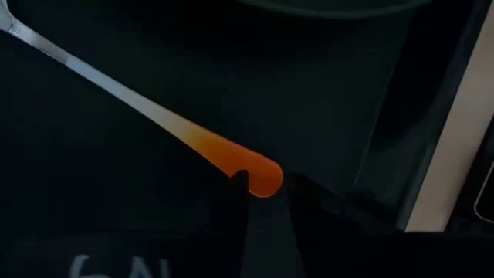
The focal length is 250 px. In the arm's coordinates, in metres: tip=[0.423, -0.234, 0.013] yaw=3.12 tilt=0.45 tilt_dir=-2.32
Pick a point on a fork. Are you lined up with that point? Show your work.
Fork: at (154, 116)
Going straight down, the gripper lands at: (267, 182)
Offset right in the image ≈ -0.049 m
Offset up in the image ≈ 0.029 m
Image right, in the arm's axes = (cos(yaw), sin(yaw)) = (cos(3.12), sin(3.12)) = (-1.000, 0.022)
Image up, in the arm's axes = (-sin(yaw), cos(yaw)) = (-0.022, -1.000)
Move = offset right × image right + offset up × image up = -0.049 × (-1.000, 0.022) + 0.029 × (-0.022, -1.000) = (0.048, -0.030) m
Target = tip + move = (0.423, -0.234) + (0.048, -0.030) = (0.471, -0.264) m
Length of the move = √(0.048² + (-0.030)²) = 0.057 m
Lined up (within 0.02 m)? 0.057 ≥ 0.02, so no
